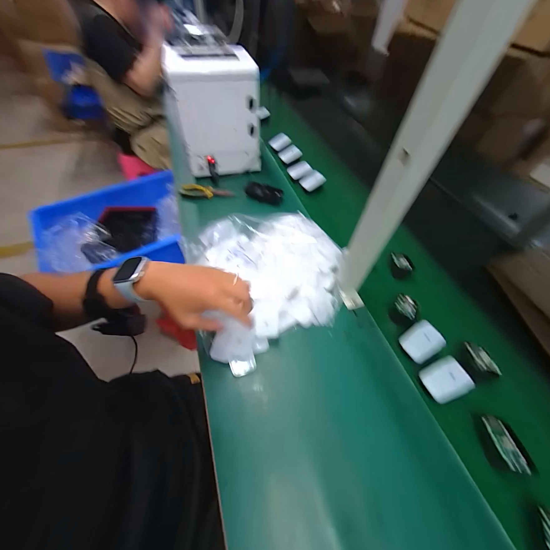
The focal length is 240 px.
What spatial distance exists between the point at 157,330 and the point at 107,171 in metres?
1.91

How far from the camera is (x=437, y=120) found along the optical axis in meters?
0.25

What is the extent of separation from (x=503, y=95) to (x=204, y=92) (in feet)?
4.45

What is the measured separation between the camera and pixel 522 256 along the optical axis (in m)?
0.60

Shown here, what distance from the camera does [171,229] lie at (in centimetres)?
85.0

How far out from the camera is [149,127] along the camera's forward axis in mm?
1189

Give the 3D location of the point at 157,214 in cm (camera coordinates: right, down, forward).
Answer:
(-46.4, -23.9, 92.8)

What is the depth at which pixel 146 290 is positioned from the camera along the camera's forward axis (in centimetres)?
33.1

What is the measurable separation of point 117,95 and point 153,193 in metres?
0.58

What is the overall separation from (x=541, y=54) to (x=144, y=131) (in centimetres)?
174.7

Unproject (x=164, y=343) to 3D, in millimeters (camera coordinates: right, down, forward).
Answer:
(-512, 317, 1097)

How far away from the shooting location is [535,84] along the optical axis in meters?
1.01

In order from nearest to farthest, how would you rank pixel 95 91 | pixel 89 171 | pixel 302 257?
pixel 302 257
pixel 95 91
pixel 89 171

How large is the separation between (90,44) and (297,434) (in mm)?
1732

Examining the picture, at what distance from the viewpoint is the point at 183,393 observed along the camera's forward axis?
1.607 feet

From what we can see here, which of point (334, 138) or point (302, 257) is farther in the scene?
point (334, 138)

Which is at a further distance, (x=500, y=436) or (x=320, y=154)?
(x=320, y=154)

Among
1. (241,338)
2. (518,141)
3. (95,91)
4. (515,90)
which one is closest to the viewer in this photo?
(241,338)

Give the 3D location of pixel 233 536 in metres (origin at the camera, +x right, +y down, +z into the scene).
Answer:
(-0.056, 0.349, 0.316)

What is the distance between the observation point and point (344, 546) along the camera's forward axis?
0.30m

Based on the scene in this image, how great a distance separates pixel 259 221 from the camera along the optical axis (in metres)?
0.56

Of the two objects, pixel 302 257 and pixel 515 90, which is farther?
pixel 515 90

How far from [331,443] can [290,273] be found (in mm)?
289
